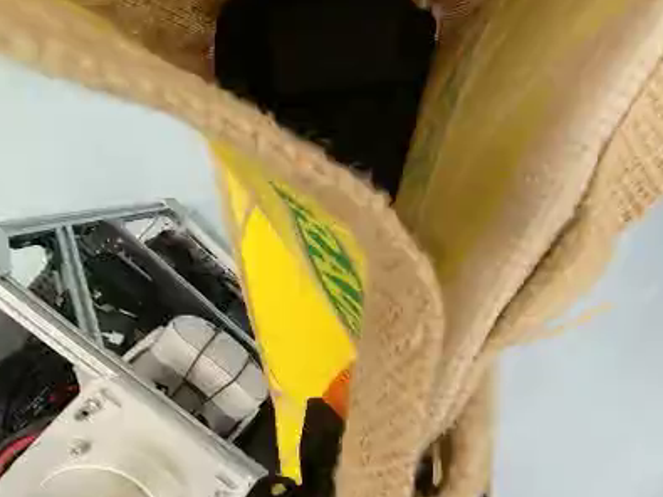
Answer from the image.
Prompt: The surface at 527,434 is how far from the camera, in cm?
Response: It's roughly 100.3 cm from the lens.

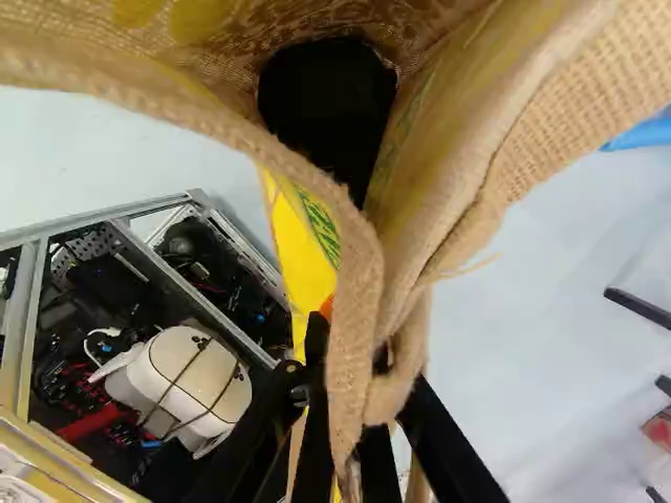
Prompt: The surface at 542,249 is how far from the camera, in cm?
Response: It's roughly 70.9 cm from the lens.

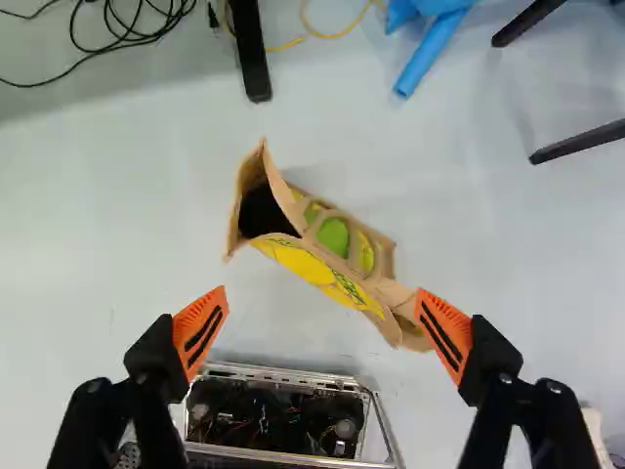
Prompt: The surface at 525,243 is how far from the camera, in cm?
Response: It's roughly 73.3 cm from the lens.

